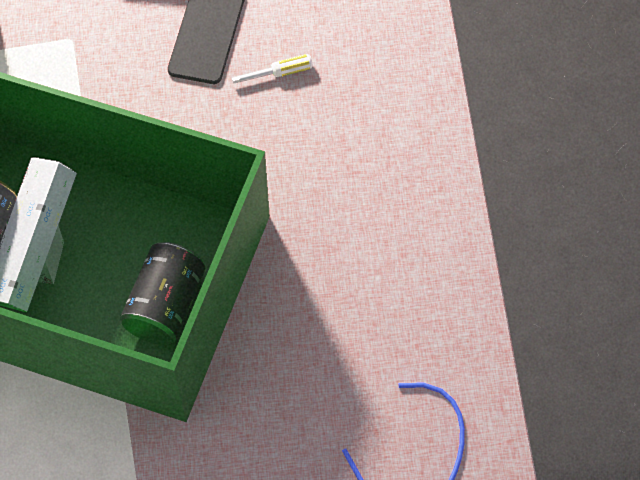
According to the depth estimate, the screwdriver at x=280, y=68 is 6.9 ft from the camera.
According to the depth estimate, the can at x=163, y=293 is 6.2 ft from the camera.
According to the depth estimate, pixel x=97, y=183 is 6.7 ft from the camera.
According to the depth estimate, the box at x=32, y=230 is 6.2 ft from the camera.
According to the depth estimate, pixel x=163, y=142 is 6.3 ft from the camera.
